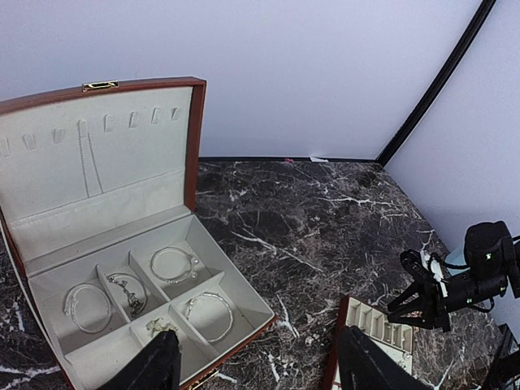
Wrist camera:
Starting at the middle of the photo, does the path to the mixed jewelry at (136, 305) head away from or towards the left border?
towards
Swinging the camera left or right would put the mixed jewelry farther from the centre of view. Which is it?
right
